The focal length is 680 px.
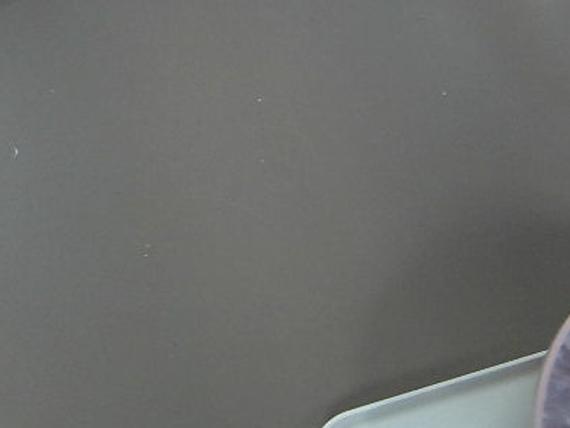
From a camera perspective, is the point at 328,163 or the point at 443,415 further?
the point at 328,163

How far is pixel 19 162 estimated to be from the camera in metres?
0.483

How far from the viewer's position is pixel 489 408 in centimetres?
41.9

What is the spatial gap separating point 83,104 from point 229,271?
16.4 centimetres

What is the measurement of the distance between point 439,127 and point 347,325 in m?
0.145

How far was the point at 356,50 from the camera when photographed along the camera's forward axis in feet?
1.540

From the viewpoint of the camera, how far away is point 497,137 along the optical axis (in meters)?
0.449

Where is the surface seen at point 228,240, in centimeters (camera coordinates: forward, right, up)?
(45.7, -3.8, -1.8)

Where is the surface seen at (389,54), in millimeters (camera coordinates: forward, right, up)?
(466, 72, 110)

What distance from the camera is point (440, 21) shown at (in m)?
0.466

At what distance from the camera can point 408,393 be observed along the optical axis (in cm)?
41.9

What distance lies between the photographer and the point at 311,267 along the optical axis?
448 mm

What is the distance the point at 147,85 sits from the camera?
1.581 ft

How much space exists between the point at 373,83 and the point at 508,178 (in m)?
0.108

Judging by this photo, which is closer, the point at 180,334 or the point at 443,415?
the point at 443,415

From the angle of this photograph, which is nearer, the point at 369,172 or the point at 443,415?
the point at 443,415

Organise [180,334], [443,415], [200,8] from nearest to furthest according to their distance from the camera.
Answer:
[443,415] → [180,334] → [200,8]

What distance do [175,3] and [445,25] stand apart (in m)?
0.193

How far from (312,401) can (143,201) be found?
17.6 centimetres

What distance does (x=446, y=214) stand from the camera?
444mm

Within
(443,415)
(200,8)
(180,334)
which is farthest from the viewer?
(200,8)

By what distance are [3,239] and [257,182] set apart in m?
0.185

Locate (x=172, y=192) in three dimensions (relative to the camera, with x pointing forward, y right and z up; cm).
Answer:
(46.7, -7.8, 1.5)
